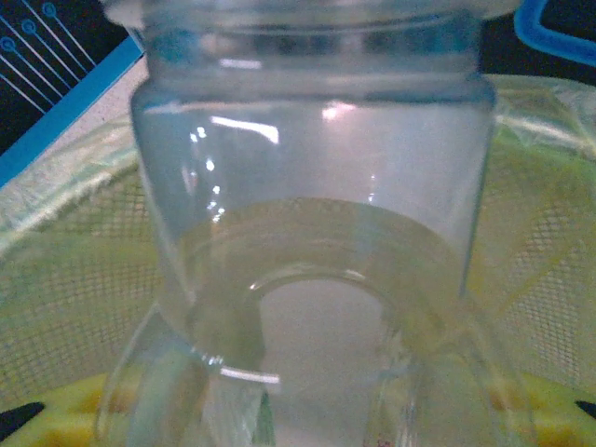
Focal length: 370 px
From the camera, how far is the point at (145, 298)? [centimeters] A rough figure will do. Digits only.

16

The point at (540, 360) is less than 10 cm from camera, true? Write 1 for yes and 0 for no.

0

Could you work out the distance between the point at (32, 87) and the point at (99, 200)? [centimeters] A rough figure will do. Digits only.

57

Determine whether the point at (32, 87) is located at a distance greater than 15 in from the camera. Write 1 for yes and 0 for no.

1

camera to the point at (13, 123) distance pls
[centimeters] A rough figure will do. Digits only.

53

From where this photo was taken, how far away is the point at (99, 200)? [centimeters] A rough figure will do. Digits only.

11

